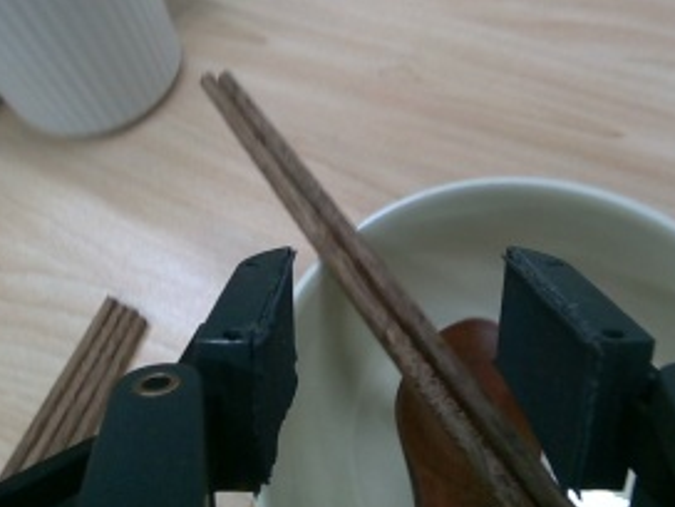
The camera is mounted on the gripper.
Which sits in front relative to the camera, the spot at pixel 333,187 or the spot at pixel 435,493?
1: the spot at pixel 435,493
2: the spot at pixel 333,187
1

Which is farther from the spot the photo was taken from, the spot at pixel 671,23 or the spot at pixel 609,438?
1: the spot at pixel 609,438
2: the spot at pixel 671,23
2

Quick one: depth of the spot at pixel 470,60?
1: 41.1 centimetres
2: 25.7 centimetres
2

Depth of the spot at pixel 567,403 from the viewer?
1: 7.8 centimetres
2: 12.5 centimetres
1

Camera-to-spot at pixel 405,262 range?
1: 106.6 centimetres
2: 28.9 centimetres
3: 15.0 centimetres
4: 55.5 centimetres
3

